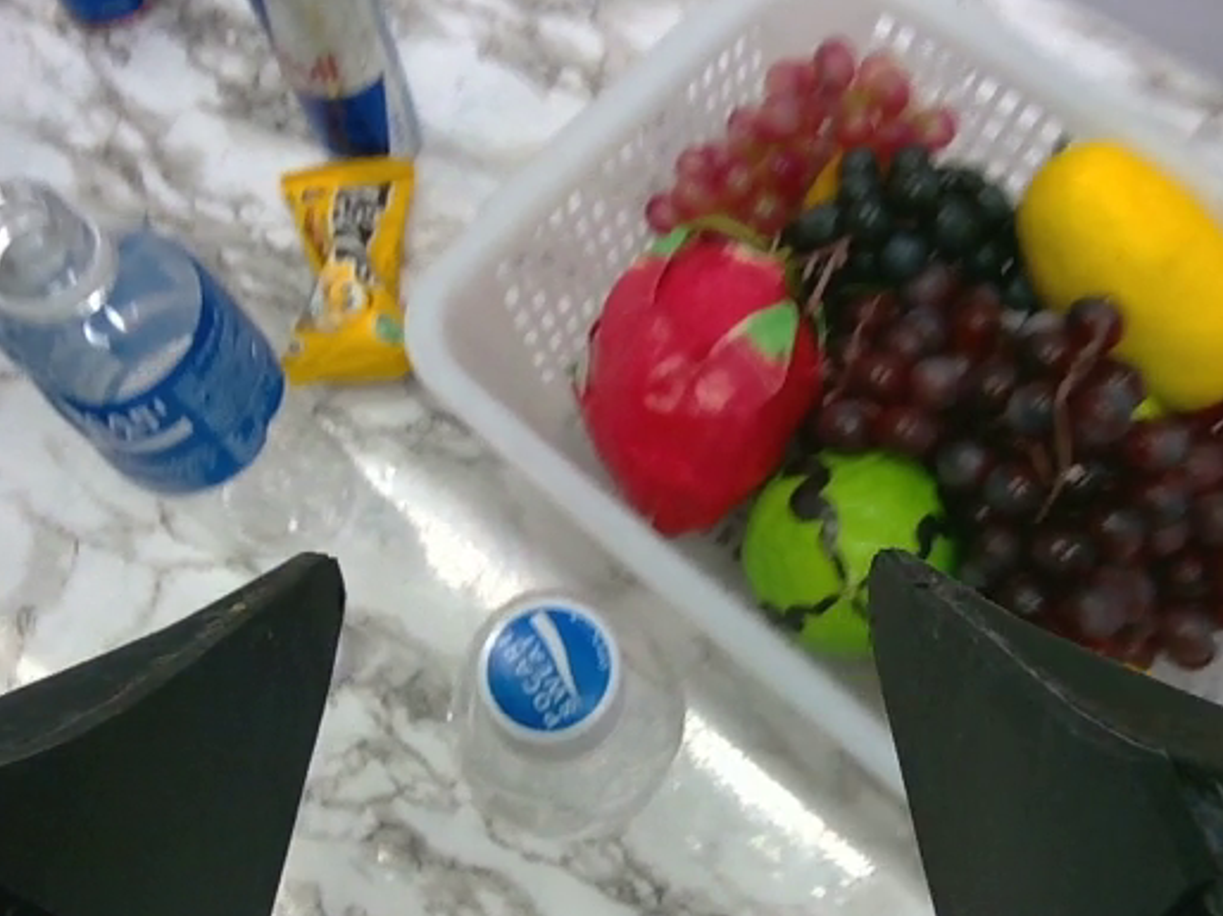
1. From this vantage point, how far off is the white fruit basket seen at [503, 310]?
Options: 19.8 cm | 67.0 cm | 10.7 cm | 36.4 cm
36.4 cm
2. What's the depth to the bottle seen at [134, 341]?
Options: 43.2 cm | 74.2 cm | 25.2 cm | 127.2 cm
25.2 cm
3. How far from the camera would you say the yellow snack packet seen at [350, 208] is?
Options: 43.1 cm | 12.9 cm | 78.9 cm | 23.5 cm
43.1 cm
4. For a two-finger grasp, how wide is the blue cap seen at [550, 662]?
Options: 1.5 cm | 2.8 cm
2.8 cm
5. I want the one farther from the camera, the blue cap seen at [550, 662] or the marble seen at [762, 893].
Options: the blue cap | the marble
the marble
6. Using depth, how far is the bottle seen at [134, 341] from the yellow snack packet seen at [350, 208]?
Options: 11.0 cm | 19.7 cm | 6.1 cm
19.7 cm
